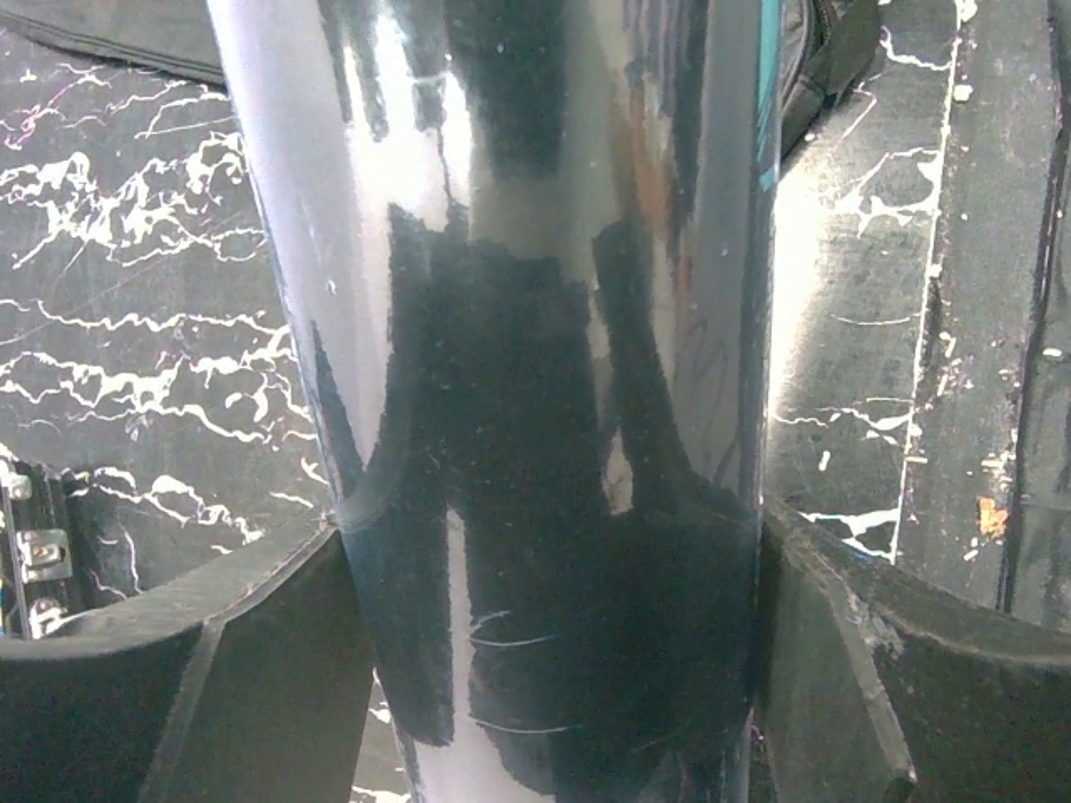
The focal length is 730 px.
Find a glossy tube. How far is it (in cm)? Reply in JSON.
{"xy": [511, 151], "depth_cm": 6.5}
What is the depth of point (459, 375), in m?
0.075
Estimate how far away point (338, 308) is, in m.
0.076
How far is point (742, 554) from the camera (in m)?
0.100
